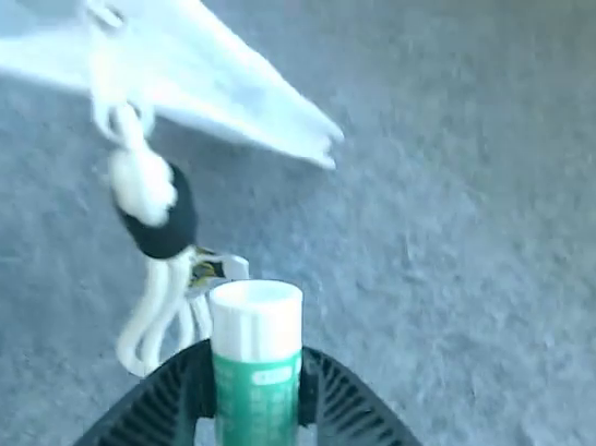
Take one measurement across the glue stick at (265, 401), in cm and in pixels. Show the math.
Physical size: about 1.9 cm
Edge pixels: (216, 401), (298, 401)
Size in pixels = 298 - 216 = 82 px
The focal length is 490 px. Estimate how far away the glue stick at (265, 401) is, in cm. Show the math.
Depth = focal length * physical size / size in pixels = 490 * 1.9 / 82 = 11.4 cm
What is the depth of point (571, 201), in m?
0.281
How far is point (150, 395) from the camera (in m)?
0.102
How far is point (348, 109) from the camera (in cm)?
29.6
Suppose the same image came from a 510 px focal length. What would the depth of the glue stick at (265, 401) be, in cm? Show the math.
Depth = focal length * physical size / size in pixels = 510 * 1.9 / 82 = 11.8 cm
